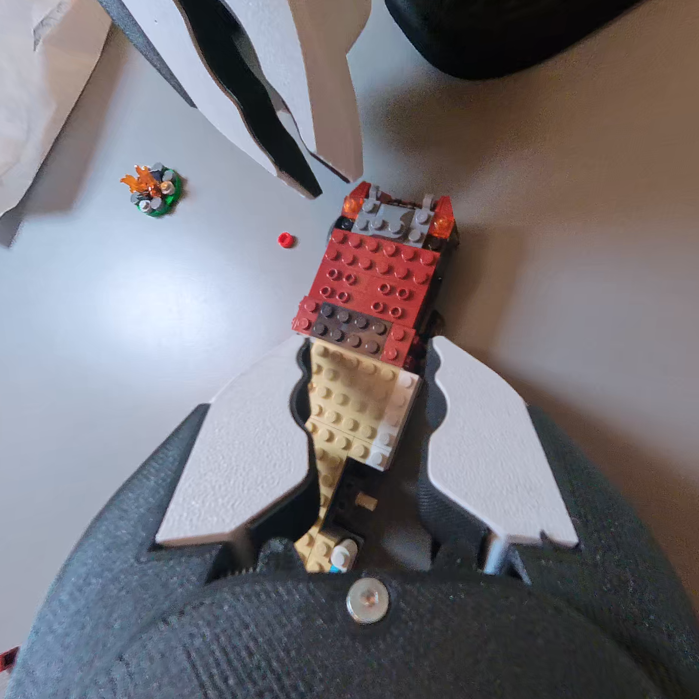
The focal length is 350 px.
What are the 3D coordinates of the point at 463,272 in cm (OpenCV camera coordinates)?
(5.4, -3.5, 15.9)

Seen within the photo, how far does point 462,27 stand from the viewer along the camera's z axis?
0.166 m

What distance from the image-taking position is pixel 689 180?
136 millimetres

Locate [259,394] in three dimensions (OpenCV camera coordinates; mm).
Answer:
(-24, 13, 97)

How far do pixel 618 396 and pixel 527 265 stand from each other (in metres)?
0.065

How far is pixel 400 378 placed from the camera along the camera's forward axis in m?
0.136

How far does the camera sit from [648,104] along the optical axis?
0.147 metres

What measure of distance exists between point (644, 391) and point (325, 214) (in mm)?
166

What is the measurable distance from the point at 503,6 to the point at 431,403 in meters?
0.186

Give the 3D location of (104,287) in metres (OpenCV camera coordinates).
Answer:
(-0.153, -0.038, 0.231)

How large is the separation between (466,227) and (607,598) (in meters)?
0.149

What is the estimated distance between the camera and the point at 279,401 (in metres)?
0.094

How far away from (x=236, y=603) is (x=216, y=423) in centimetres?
4.6

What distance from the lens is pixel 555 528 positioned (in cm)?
6.0

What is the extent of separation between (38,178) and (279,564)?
347mm

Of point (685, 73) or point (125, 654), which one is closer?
point (125, 654)

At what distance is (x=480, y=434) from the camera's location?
81 millimetres

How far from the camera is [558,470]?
7.1 cm

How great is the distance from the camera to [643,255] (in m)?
0.135
